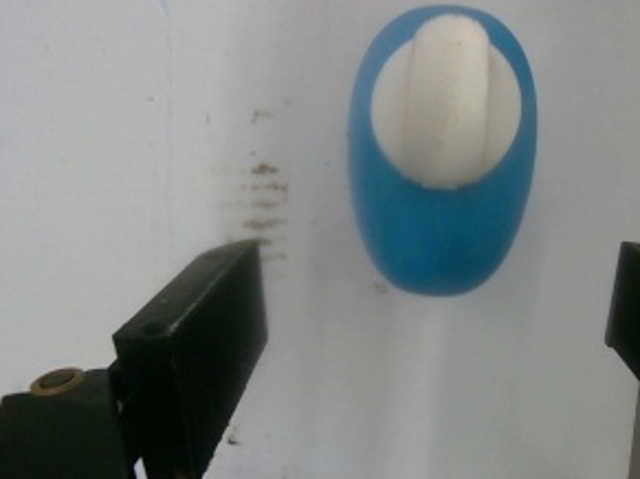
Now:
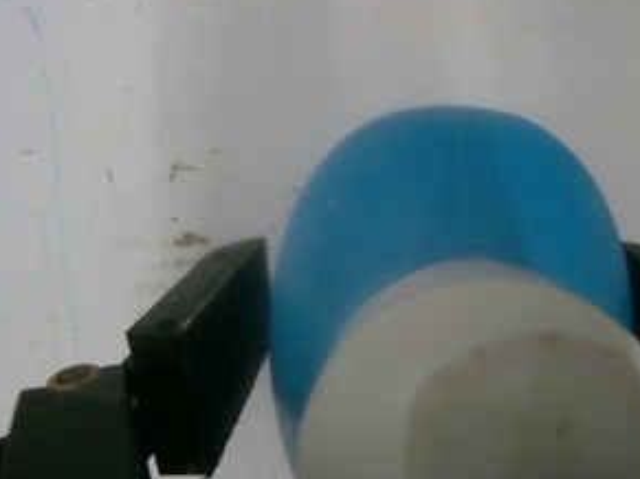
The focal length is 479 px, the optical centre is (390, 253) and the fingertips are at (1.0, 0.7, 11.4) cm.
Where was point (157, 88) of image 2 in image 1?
[247, 54]
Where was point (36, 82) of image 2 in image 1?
[161, 47]
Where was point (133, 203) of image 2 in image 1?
[223, 140]
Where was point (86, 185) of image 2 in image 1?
[190, 126]
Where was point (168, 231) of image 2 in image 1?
[247, 162]
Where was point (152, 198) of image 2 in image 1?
[238, 137]
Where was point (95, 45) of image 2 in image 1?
[206, 21]
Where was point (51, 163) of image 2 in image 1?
[166, 108]
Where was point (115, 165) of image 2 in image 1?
[212, 111]
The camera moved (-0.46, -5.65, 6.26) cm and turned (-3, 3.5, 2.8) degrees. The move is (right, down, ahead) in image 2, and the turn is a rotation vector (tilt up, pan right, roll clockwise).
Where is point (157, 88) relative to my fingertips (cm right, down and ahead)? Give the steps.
In image 1: (247, 54)
Lens distortion: small
Corrected for the turn = (247, 54) rotated by (3, -3.5, -2.8) degrees = (200, 28)
Shift in y = 28 − 88 = -60 px
Pixels from centre = 28 − 253 = -225 px
Depth = (focal length × move down − pixels from centre × move ahead) / shift = (479 × (-5.65) − (-225) × 6.26) / (-60) = (-2706.35 − (-1408.5)) / (-60) = -1297.85 / (-60) = 21.6 cm
Right of the camera = (x − centre x) × depth / focal length = (157 − 390) × 21.6 / 479 = -10.5 cm
Down from the camera = (y − centre y) × depth / focal length = (88 − 253) × 21.6 / 479 = -7.4 cm
From the fingertips = (right, down, depth) − fingertips = (-10.5, -7.4, 21.6) − (1.0, 0.7, 11.4) = (-11.5, -8.1, 10.2) cm
Would closing now pinch that exact spot? no
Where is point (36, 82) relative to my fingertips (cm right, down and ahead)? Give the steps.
In image 1: (161, 47)
Lens distortion: small
Corrected for the turn = (161, 47) rotated by (3, -3.5, -2.8) degrees = (107, 22)
Shift in x = 107 − 36 = 71 px
Pixels from centre = 107 − 390 = -283 px
Depth = (focal length × move right − pixels from centre × move ahead) / shift = (479 × (-0.46) − (-283) × 6.26) / 71 = (-220.34 − (-1771.58)) / 71 = 1551.24 / 71 = 21.8 cm
Right of the camera ≈ -16.3 cm
Down from the camera ≈ -7.9 cm
From the fingertips = (right, down, depth) − fingertips = (-16.3, -7.9, 21.8) − (1.0, 0.7, 11.4) = (-17.3, -8.6, 10.4) cm
Would closing now pinch that exact spot? no
